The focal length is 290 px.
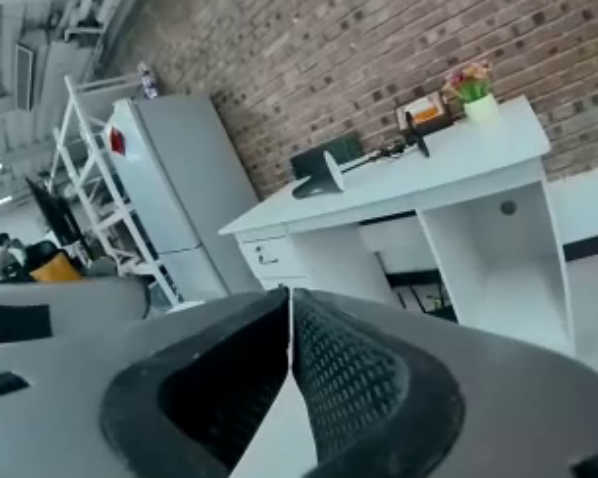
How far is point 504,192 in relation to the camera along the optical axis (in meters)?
0.963

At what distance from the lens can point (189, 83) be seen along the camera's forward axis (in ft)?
5.584

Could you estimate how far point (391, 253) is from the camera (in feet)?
4.794

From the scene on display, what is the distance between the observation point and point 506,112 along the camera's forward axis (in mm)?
748

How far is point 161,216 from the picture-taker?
150.8cm

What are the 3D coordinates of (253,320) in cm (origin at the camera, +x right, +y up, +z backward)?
(-1.4, -2.6, -9.5)

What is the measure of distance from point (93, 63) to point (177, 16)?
1292 millimetres

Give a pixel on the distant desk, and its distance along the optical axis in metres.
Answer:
(453, 177), 0.589 metres

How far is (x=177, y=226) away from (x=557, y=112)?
173.1cm

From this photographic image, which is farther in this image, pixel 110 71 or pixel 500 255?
pixel 110 71

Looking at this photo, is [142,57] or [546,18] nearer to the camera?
[546,18]

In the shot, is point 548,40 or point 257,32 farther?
point 257,32

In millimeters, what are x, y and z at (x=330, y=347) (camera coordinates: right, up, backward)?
(10, -35, -96)

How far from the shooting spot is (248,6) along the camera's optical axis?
1187mm

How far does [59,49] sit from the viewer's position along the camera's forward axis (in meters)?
1.703

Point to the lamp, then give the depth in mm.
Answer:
[328,169], 859 mm

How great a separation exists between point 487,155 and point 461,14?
2.191ft

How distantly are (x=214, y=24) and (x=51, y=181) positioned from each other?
276.9 cm

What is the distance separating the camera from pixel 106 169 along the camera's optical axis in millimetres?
1600
